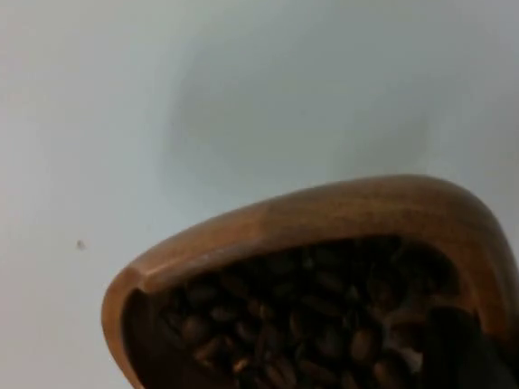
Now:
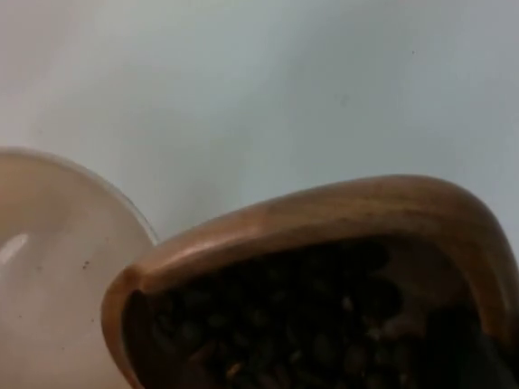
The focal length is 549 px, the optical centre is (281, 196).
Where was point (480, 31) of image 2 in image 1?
out of view
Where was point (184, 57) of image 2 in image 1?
out of view
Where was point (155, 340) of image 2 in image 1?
moved
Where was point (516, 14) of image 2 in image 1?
out of view
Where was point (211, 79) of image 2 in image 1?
out of view
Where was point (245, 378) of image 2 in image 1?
moved
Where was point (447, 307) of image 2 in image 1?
on the gripper
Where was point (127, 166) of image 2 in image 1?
out of view
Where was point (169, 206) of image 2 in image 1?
out of view
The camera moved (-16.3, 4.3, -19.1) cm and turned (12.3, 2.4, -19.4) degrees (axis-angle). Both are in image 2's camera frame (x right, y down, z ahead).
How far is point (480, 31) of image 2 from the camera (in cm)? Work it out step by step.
In image 1: out of view, so can't triangulate
Depth by eye ≈ 41.1 cm
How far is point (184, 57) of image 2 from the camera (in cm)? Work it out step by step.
In image 1: out of view, so can't triangulate
Depth by eye ≈ 41.1 cm
